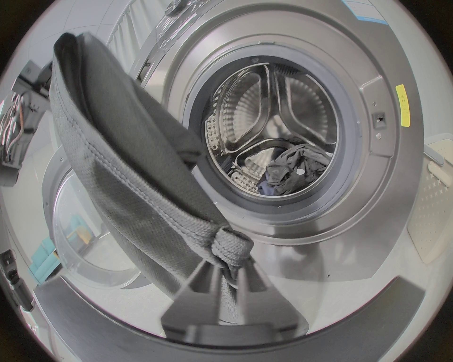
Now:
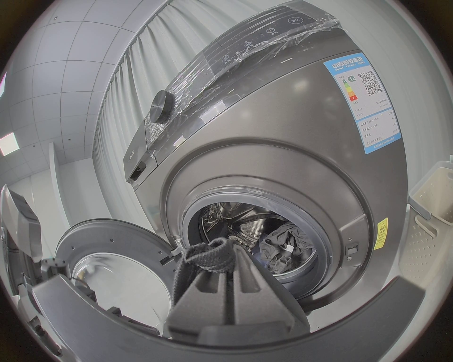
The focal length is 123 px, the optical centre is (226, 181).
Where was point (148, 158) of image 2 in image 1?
[156, 52]
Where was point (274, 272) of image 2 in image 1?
[284, 193]
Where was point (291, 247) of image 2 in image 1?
[302, 170]
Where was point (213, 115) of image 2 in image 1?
out of view
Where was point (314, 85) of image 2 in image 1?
out of view
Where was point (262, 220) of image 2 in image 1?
[270, 150]
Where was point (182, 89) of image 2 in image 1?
out of view
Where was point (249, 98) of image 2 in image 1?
out of view
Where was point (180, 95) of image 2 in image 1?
out of view
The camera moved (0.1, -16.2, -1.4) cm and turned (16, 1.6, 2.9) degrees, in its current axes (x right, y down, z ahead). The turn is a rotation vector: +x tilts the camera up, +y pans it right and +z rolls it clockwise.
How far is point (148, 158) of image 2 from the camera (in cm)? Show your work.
In image 1: (156, 52)
Lens distortion: too large to triangulate
Estimated depth ~ 23.6 cm
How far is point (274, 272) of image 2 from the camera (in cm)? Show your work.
In image 1: (284, 193)
Lens distortion: too large to triangulate
Estimated depth ~ 29.0 cm
